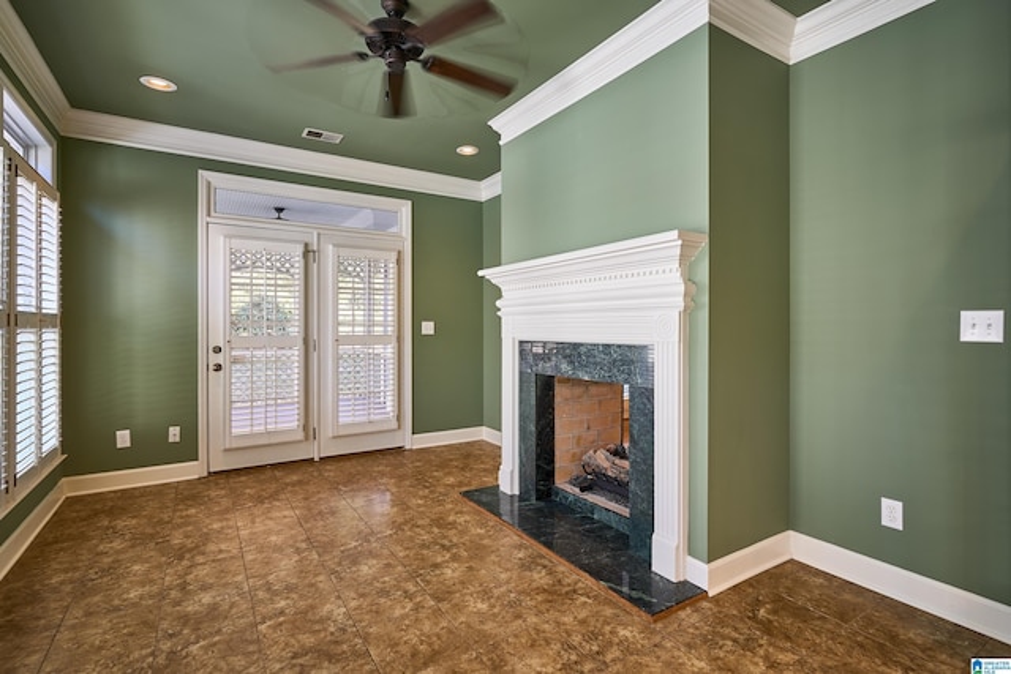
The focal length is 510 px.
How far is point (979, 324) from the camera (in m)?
2.036
